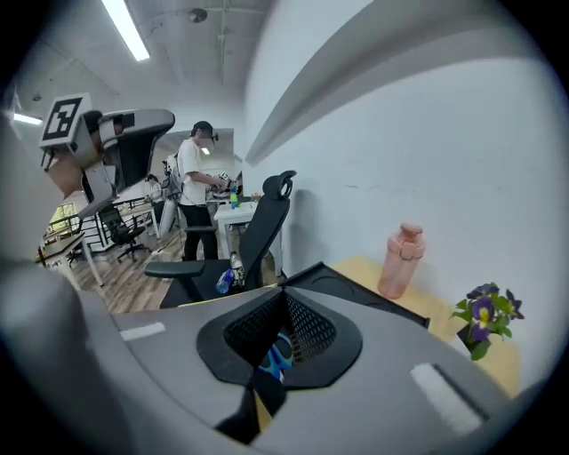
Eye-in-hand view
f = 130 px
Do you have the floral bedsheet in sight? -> No
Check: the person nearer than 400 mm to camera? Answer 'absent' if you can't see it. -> No
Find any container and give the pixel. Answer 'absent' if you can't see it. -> x=356, y=289
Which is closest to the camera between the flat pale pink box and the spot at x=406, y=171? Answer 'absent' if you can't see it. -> absent
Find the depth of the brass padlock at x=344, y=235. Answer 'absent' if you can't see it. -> absent
